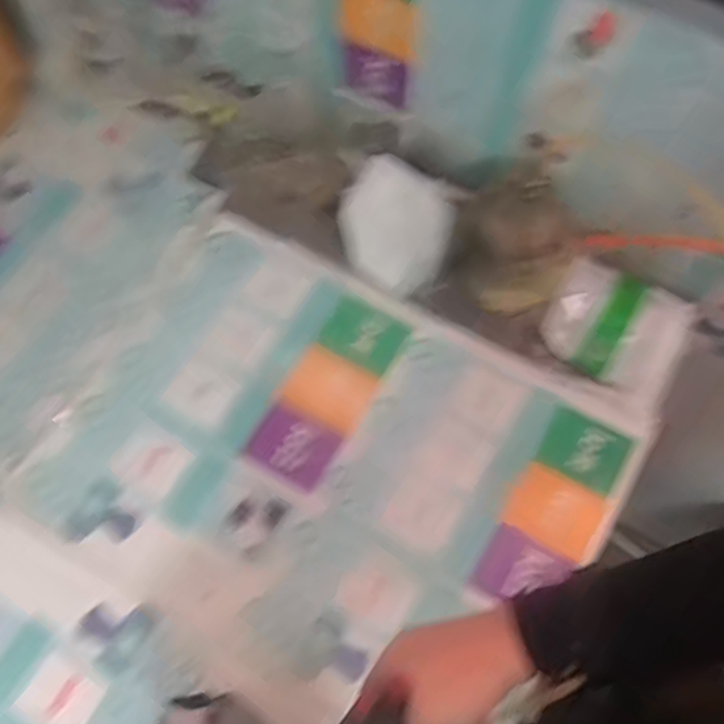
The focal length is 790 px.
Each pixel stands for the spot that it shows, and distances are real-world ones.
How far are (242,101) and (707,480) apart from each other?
0.837 meters

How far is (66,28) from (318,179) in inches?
14.19

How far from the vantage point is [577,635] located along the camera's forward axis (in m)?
0.500

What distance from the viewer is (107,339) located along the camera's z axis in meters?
0.853

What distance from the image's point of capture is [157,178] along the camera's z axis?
3.048 feet

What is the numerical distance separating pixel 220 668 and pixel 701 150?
25.17 inches

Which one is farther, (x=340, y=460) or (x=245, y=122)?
(x=245, y=122)

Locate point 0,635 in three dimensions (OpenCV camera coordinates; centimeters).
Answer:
(-33.3, 25.2, 72.6)

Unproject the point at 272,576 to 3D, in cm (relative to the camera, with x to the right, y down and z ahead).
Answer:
(-8.6, 20.5, 75.1)

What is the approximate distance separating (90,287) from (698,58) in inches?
25.01

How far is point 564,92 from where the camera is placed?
0.715 metres

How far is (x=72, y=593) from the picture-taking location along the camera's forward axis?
0.739 m

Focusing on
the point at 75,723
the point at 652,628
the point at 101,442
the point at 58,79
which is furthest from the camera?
the point at 58,79

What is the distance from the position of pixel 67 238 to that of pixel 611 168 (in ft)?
1.920

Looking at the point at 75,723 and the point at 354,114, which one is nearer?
the point at 75,723

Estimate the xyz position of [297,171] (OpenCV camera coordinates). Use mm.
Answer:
(-75, -223, 944)

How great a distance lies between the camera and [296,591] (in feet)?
2.444

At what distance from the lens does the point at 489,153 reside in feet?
2.732

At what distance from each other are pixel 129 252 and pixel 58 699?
0.464 meters

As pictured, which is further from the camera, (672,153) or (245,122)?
(245,122)

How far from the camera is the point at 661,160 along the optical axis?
2.404 ft

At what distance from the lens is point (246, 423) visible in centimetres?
79.5

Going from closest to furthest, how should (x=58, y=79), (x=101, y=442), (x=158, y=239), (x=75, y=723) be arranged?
1. (x=75, y=723)
2. (x=101, y=442)
3. (x=158, y=239)
4. (x=58, y=79)
